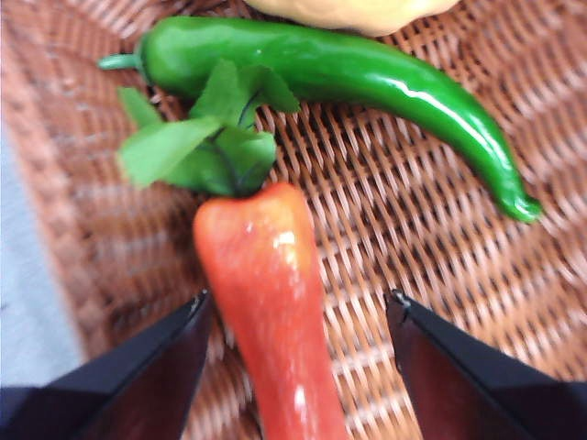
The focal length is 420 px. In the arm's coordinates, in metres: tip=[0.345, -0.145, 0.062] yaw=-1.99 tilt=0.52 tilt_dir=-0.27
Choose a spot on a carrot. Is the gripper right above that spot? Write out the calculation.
Carrot: pixel (267, 303)
Where the gripper would land: (309, 299)
Gap right in the image ≈ -0.012 m
Gap up in the image ≈ -0.001 m
Image right, in the arm's axes = (cos(yaw), sin(yaw)) = (cos(-1.99), sin(-1.99)) = (-0.407, -0.913)
Image up, in the arm's axes = (-sin(yaw), cos(yaw)) = (0.913, -0.407)
Move = gap right × image right + gap up × image up = -0.012 × (-0.407, -0.913) + (-0.001) × (0.913, -0.407) = (0.004, 0.011) m
Target = tip + move = (0.345, -0.145) + (0.004, 0.011) = (0.349, -0.134) m
Distance to move = √(0.004² + 0.011²) = 0.012 m
Lined up (within 0.02 m)? 0.012 < 0.02, so yes
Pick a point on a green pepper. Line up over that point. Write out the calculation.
Green pepper: pixel (348, 72)
Where the gripper would land: (309, 299)
Gap right in the image ≈ 0.019 m
Gap up in the image ≈ 0.086 m
Image right, in the arm's axes = (cos(yaw), sin(yaw)) = (cos(-1.99), sin(-1.99)) = (-0.407, -0.913)
Image up, in the arm's axes = (-sin(yaw), cos(yaw)) = (0.913, -0.407)
Move = gap right × image right + gap up × image up = 0.019 × (-0.407, -0.913) + 0.086 × (0.913, -0.407) = (0.071, -0.052) m
Target = tip + move = (0.345, -0.145) + (0.071, -0.052) = (0.416, -0.197) m
Distance to move = √(0.071² + (-0.052)²) = 0.088 m
Lined up already (within 0.02 m)? 0.088 ≥ 0.02, so no
